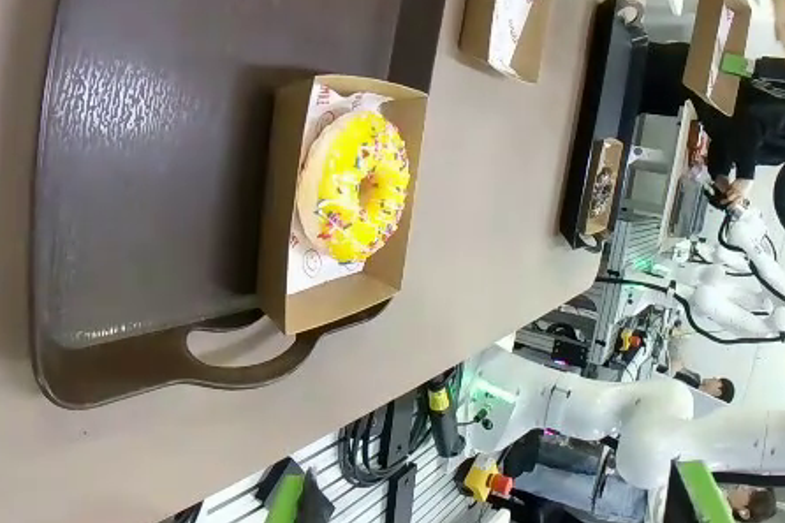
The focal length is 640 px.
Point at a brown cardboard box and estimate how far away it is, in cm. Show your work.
Position in the image: (321, 305)
Edges: (325, 324), (354, 77)
Span in the image = sqrt((354 - 325)^2 + (324 - 77)^2) = 249 px
Real span: about 14.8 cm
Depth = focal length * real span / span in the image = 640 * 14.8 / 249 = 38.0 cm
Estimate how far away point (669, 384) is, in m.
1.09
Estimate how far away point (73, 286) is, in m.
0.24
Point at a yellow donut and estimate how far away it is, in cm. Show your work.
Position in the image: (352, 185)
Edges: (329, 254), (379, 115)
Span in the image = sqrt((379 - 329)^2 + (254 - 115)^2) = 148 px
Real span: about 9.0 cm
Depth = focal length * real span / span in the image = 640 * 9.0 / 148 = 38.9 cm
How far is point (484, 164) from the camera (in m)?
0.62
